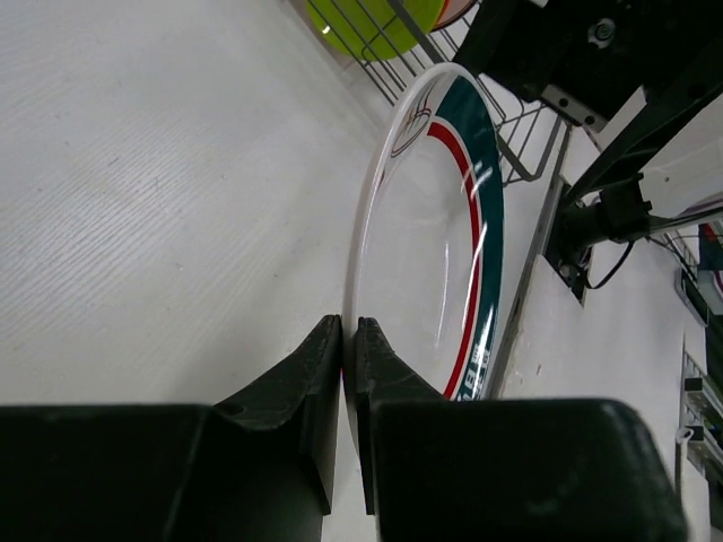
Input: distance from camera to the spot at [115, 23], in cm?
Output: It's about 34.2 centimetres away.
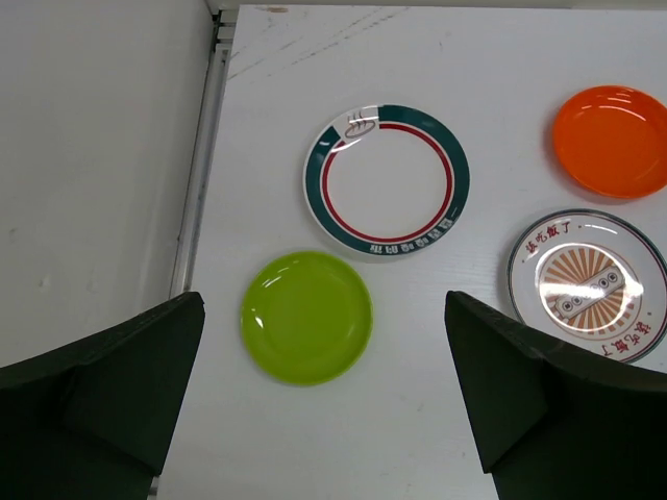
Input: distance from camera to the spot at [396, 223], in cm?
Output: It's about 49.1 centimetres away.
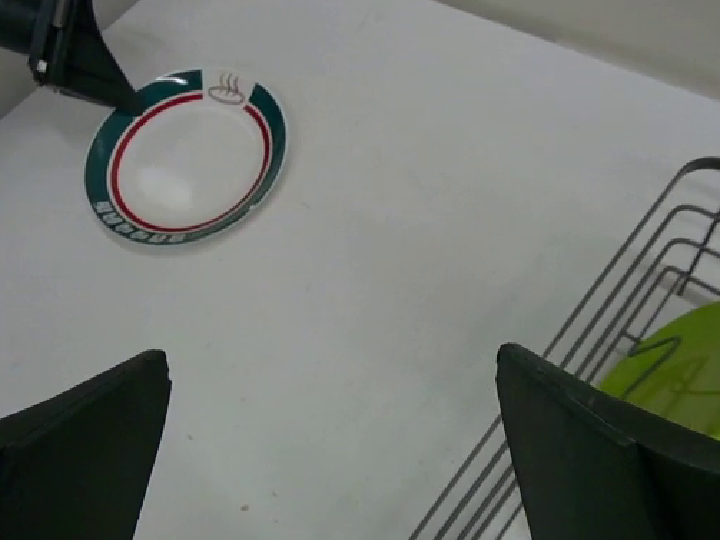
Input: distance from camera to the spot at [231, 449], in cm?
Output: It's about 40.7 centimetres away.
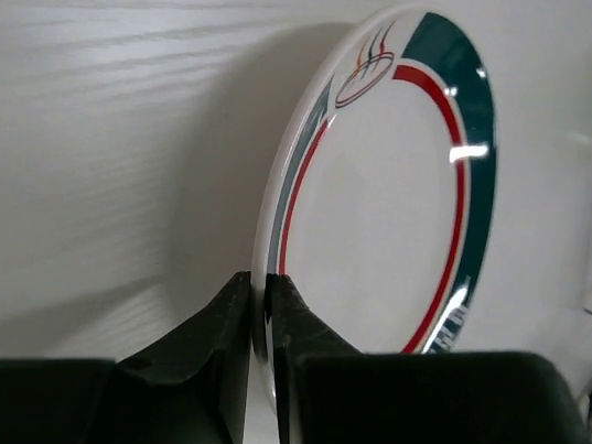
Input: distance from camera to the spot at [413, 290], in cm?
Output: It's about 24.7 centimetres away.
